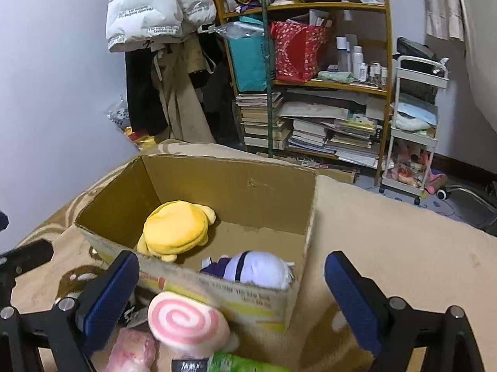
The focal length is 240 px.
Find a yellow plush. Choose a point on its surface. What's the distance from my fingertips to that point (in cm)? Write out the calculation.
Where the fingertips would meet: pixel (234, 252), depth ≈ 12.9 cm
Yellow plush: pixel (177, 225), depth ≈ 29.8 cm
Ahead = object depth - fingertip depth = 29.8 - 12.9 = 16.9 cm
Right of the fingertips ≈ -7.0 cm
Down from the fingertips ≈ 1.4 cm
Total distance = sqrt(ahead^2 + right^2 + down^2) = sqrt(16.9^2 + (-7.0)^2 + 1.4^2) = 18.3 cm
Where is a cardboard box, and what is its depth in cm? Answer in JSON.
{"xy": [262, 204], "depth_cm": 30.0}
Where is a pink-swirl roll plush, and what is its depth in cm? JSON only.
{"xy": [188, 326], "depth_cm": 19.4}
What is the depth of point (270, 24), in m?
0.786
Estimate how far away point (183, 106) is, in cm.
112.8
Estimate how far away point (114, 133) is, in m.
1.216
